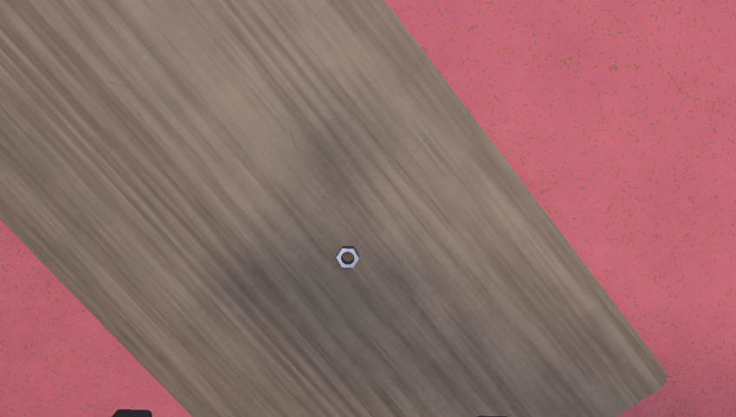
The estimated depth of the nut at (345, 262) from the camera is 29 centimeters.
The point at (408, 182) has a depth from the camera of 28 centimeters.
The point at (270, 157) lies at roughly 28 centimeters from the camera.
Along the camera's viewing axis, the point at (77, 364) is 32 centimeters out.
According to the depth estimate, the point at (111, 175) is 29 centimeters from the camera.
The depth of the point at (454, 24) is 27 centimeters.
